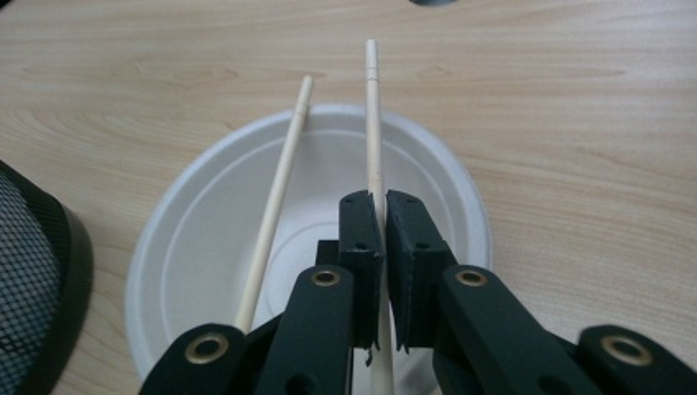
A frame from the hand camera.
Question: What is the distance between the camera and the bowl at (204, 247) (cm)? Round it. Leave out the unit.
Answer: 16

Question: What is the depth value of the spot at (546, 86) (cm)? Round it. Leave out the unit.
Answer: 20

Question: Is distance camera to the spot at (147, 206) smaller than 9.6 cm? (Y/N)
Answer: N

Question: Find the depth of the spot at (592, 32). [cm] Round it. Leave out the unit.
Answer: 22

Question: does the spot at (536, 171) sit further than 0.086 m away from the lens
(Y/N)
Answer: Y

